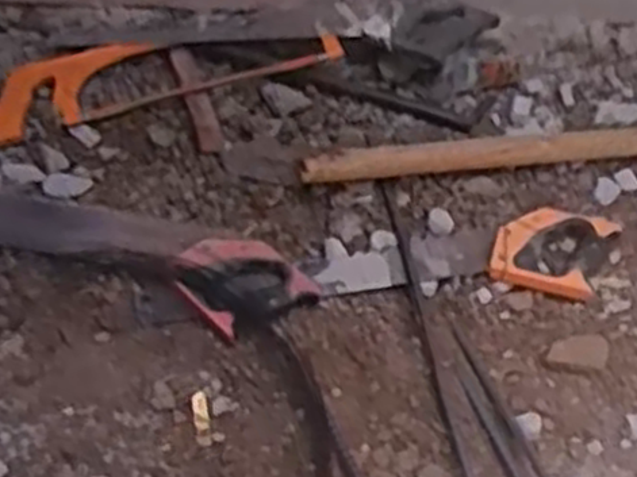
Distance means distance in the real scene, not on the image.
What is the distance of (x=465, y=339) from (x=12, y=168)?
56.4 centimetres

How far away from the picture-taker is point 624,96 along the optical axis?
1294 millimetres

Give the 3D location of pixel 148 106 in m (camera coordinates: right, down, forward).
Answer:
(-0.209, -0.163, 1.221)

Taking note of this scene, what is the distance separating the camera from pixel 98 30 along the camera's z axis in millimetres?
1302

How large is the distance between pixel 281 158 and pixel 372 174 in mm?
109

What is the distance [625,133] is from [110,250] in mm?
652

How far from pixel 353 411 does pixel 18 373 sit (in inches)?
13.74

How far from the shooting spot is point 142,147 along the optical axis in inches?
47.79

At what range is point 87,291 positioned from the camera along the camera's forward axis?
108.2cm

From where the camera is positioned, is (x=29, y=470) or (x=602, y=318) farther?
(x=602, y=318)

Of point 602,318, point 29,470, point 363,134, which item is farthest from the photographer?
point 363,134

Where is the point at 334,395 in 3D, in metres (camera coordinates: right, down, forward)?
(0.017, 0.162, 1.024)

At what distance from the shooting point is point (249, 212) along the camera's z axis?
3.802ft

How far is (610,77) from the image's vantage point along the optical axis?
1.321m

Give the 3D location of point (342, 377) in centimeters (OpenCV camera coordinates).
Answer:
(2.6, 14.6, 103.6)

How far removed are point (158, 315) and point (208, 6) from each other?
44.8 centimetres

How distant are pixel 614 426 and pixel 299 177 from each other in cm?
44.8

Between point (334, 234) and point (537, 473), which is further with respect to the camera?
point (334, 234)

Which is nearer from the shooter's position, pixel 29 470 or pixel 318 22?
pixel 29 470

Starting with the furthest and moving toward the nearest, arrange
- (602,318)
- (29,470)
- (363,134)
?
(363,134) > (602,318) > (29,470)

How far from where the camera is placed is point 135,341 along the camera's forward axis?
1047mm

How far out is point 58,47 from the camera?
129.0 cm

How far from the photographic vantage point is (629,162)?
121.9 centimetres
